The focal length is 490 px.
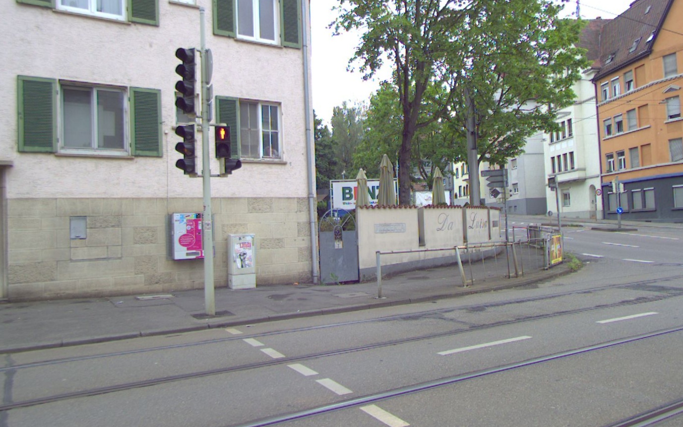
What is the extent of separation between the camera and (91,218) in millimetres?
10261

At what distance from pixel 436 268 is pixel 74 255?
9.48m

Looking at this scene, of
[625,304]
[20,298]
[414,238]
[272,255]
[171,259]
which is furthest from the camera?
[414,238]

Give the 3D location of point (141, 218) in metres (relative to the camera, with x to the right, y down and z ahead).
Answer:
(-4.50, 0.12, 10.82)

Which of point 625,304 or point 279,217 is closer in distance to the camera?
point 625,304

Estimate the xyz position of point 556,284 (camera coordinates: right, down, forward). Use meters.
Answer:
(4.77, 1.52, 11.07)

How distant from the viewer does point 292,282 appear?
41.1 feet

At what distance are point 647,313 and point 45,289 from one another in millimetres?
10868

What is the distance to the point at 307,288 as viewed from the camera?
11.4 m

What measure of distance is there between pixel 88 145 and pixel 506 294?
929 centimetres

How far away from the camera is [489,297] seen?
965cm

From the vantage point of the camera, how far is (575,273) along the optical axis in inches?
512

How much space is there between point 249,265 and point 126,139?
12.9 feet

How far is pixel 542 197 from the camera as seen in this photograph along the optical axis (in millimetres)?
63994

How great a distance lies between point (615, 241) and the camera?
2256 centimetres

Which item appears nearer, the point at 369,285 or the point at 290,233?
the point at 369,285

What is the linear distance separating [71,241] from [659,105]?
45.3m

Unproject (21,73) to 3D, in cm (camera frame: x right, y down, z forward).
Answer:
(-654, -275, 969)

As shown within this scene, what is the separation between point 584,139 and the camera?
50.6 metres

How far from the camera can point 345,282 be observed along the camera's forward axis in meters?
12.3

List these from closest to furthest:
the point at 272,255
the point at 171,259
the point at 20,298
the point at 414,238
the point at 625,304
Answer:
the point at 625,304
the point at 20,298
the point at 171,259
the point at 272,255
the point at 414,238

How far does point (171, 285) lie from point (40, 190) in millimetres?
3315

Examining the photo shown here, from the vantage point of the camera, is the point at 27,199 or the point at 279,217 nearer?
the point at 27,199
